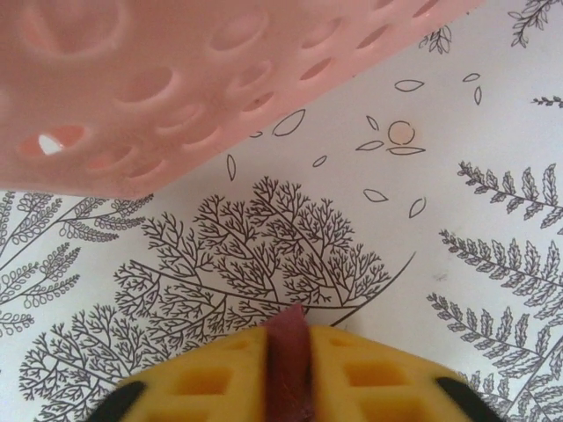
The estimated depth of the maroon cloth @ (288, 327) from the camera is nine centimetres.
A string stretched from the maroon cloth @ (288, 327) to the surface at (244, 116) would measure six centimetres.
In camera coordinates, the surface at (148, 176) has a depth of eight centimetres.
The estimated distance from the surface at (388, 61) to the surface at (277, 229) is six centimetres.
